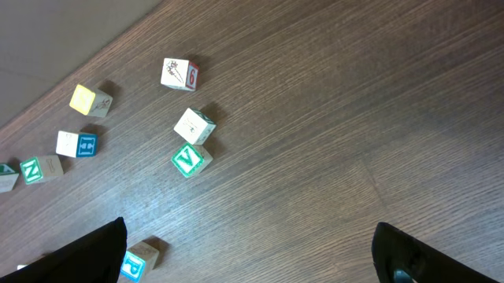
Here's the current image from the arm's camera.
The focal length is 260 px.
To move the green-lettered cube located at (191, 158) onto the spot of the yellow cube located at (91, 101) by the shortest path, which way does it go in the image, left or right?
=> left
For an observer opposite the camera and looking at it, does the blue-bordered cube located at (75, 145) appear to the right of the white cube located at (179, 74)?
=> yes
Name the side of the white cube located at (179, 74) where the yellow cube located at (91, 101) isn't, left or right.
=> right
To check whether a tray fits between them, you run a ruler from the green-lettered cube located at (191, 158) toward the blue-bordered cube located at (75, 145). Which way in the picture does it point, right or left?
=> left
